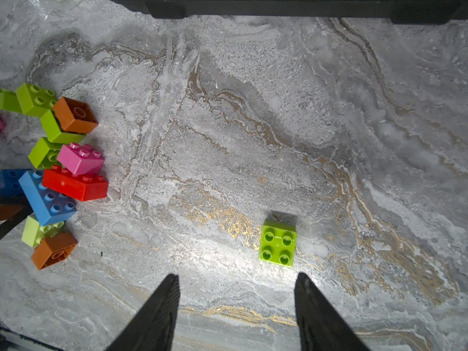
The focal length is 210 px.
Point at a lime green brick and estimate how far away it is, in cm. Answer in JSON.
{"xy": [278, 235], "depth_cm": 19.2}
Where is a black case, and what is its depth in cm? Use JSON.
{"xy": [413, 4], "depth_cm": 15.4}
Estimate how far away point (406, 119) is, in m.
0.185
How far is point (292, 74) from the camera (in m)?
0.207
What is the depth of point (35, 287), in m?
0.290
